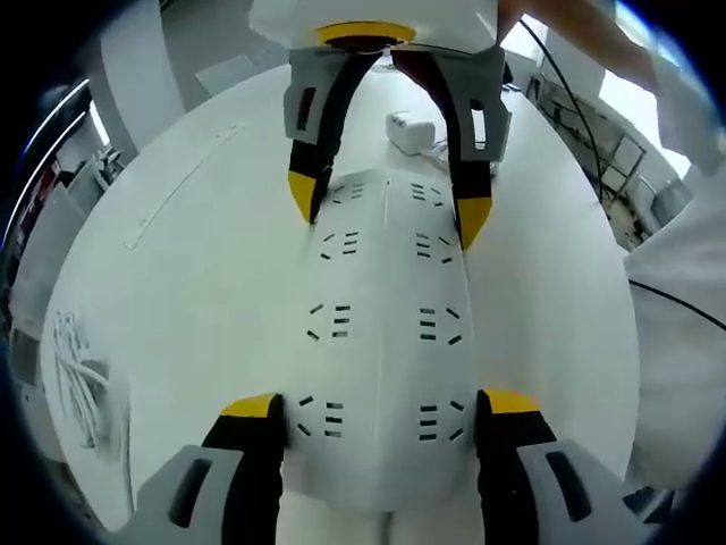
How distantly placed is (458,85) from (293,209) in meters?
0.15

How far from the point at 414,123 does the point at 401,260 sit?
0.525ft

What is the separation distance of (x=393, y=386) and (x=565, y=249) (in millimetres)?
190

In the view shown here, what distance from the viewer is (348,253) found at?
0.413ft

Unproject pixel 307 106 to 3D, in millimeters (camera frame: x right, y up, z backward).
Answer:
(-34, 93, -97)

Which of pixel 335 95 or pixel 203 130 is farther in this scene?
pixel 203 130

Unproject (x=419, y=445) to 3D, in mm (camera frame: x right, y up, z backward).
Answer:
(19, -67, -82)

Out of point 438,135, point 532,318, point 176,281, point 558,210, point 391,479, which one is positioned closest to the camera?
point 391,479

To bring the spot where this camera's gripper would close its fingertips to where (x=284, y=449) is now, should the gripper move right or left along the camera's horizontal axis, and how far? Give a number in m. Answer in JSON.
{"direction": "left", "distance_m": 0.038}

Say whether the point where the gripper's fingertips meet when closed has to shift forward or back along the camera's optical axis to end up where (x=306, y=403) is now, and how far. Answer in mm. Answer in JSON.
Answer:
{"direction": "back", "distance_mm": 30}

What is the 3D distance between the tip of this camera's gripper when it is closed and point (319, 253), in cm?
7.3

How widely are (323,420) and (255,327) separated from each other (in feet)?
0.25

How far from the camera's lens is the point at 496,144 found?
91 mm

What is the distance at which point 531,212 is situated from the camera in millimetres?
180

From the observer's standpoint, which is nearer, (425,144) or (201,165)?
(425,144)

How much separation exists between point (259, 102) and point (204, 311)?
507 millimetres

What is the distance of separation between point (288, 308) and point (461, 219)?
0.12m

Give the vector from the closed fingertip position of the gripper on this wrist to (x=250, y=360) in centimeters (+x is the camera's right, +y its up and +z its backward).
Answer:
(-7.1, 0.4, -0.1)

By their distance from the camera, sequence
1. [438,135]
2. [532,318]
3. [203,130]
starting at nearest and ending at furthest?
1. [532,318]
2. [438,135]
3. [203,130]

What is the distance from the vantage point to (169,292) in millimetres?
149

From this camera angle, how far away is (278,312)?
0.460 feet

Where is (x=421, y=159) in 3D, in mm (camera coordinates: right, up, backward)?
(49, 124, -216)

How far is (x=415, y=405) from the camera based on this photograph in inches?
3.53

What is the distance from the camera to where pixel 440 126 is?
0.857 ft

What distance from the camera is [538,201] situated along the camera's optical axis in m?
0.19

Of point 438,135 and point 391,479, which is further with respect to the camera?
point 438,135

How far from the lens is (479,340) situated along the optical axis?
0.13 metres
